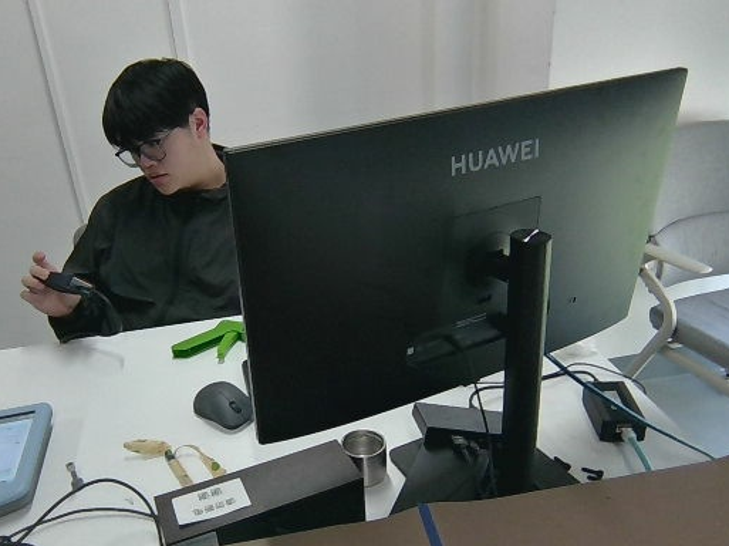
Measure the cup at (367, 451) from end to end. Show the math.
Real size ≈ 6.8 cm
Endpoints: (355, 430), (383, 478)
Size in the image = √((383 − 355)² + (478 − 430)²) = 56 px
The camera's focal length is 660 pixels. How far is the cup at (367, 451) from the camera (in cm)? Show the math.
Distance from the camera = focal length × real size / size in the image = 660 × 6.8 / 56 = 80.1 cm
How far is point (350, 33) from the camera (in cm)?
220.3
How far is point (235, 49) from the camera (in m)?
2.168
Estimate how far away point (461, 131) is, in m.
0.609
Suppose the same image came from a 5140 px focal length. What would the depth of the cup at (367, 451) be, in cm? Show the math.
Distance from the camera = focal length × real size / size in the image = 5140 × 6.8 / 56 = 624.1 cm
